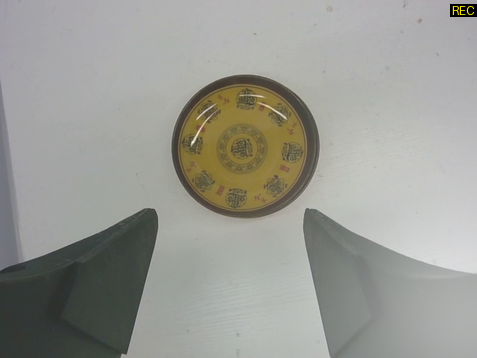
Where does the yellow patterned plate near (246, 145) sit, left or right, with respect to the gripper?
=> My answer: right.
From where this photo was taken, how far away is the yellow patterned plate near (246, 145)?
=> Approximately 30.8 cm.
